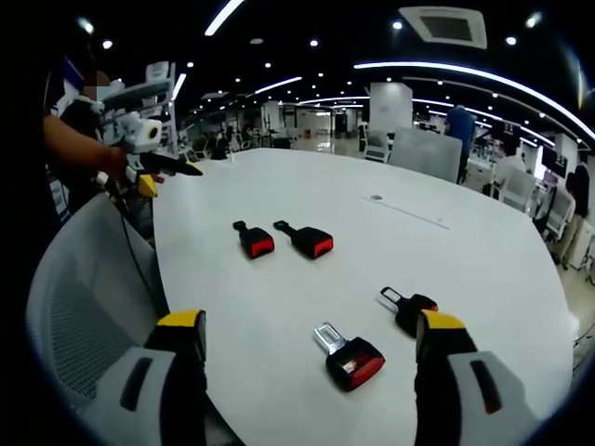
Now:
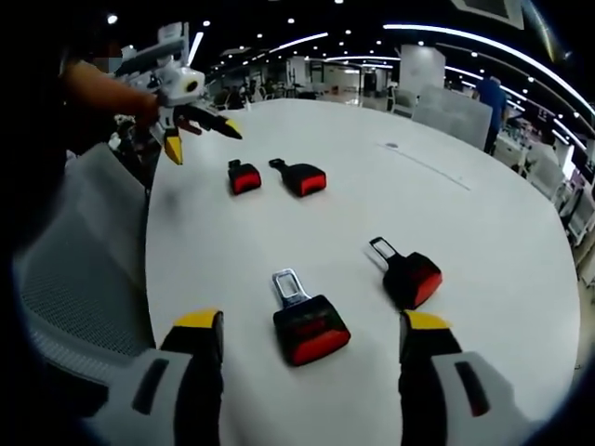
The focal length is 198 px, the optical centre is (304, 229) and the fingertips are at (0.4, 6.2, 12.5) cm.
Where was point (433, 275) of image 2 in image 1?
[433, 308]
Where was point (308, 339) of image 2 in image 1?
[355, 369]
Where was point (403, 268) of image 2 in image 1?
[409, 307]
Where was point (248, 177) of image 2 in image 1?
[263, 242]
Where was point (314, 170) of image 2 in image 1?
[321, 233]
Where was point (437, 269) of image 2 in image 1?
[434, 303]
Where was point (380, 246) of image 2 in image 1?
[389, 294]
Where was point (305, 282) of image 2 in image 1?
[338, 331]
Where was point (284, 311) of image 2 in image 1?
[334, 354]
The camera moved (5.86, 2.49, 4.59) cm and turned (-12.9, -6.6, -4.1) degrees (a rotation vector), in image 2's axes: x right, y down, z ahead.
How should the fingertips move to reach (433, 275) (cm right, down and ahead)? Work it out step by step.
In image 1: (433, 308)
Lens distortion: too large to triangulate
Depth ≈ 14.8 cm
Right of the camera ≈ 11.7 cm
Down from the camera ≈ 4.2 cm
From the fingertips = (right, down, depth) − fingertips = (11.7, 4.2, 14.8) − (0.4, 6.2, 12.5) = (11.3, -2.0, 2.3) cm
If I closed now, would that point be between the fingertips? no
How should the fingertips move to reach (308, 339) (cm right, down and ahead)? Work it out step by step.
In image 1: (355, 369)
Lens distortion: too large to triangulate
Depth ≈ 12.1 cm
Right of the camera ≈ 0.3 cm
Down from the camera ≈ 7.5 cm
From the fingertips = (right, down, depth) − fingertips = (0.3, 7.5, 12.1) − (0.4, 6.2, 12.5) = (-0.1, 1.3, -0.4) cm
If I closed now, would that point be between the fingertips? maybe
